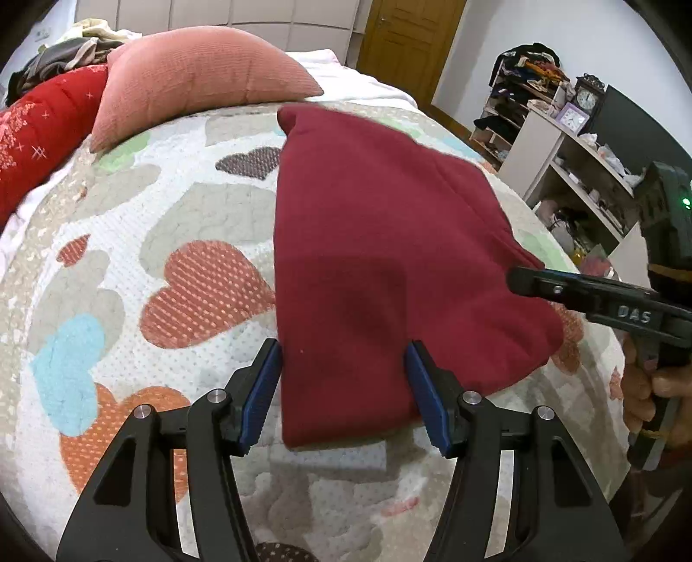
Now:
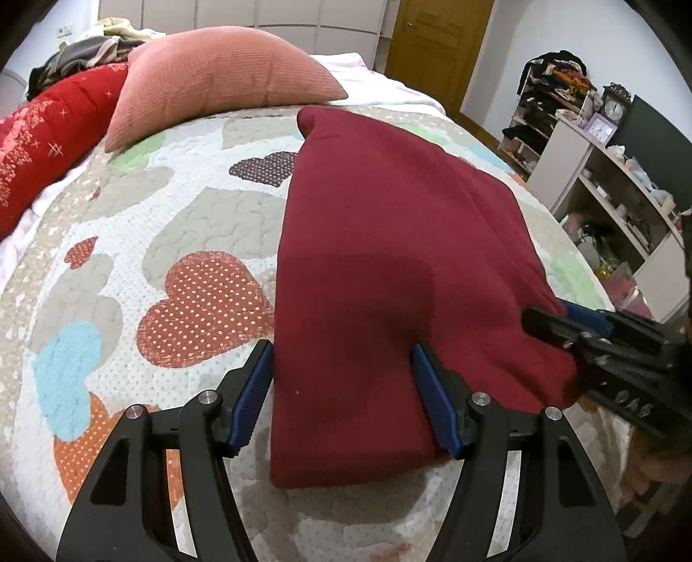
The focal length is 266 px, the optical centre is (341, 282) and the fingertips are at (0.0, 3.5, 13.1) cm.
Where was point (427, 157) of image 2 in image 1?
[401, 149]
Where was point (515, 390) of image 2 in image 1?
[500, 358]
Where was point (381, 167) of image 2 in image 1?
[361, 161]
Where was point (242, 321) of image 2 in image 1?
[243, 300]
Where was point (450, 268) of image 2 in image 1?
[432, 256]
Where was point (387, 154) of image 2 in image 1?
[365, 148]
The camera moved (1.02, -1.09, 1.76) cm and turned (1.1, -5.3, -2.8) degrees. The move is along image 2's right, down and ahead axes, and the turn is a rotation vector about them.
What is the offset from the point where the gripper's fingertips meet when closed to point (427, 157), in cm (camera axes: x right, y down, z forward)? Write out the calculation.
Same point in image 1: (401, 149)
Lens distortion: too large to triangulate
Estimated depth ≈ 16.5 cm
Right of the camera ≈ 6.0 cm
Down from the camera ≈ -8.8 cm
Offset = (right, down, depth) - fingertips = (6.0, -8.8, 16.5) - (0.0, 3.5, 13.1) = (6.0, -12.3, 3.4) cm
Between the fingers? no
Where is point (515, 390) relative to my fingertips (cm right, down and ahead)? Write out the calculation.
Same point in image 1: (500, 358)
Lens distortion: too large to triangulate
Estimated depth ≈ 11.2 cm
Right of the camera ≈ 9.3 cm
Down from the camera ≈ 5.8 cm
Offset = (right, down, depth) - fingertips = (9.3, 5.8, 11.2) - (0.0, 3.5, 13.1) = (9.3, 2.3, -1.9) cm
Between the fingers? no
